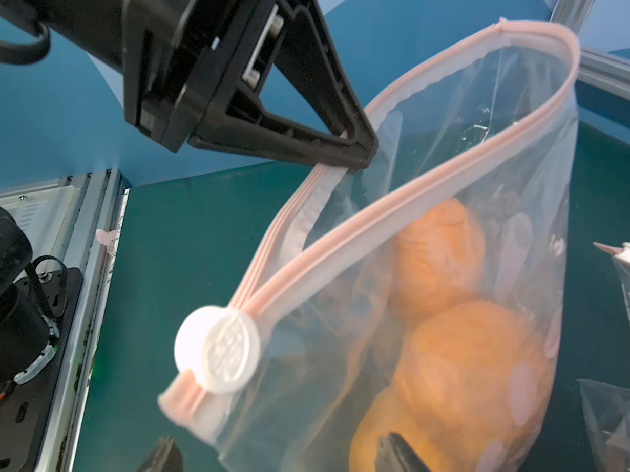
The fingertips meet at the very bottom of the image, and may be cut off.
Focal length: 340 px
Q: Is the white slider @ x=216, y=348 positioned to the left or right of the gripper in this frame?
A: left
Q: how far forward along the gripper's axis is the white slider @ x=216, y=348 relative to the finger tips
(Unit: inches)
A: around 0.4 in
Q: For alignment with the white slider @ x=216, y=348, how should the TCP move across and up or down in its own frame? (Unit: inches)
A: 0.6 in to the left and 1.2 in up
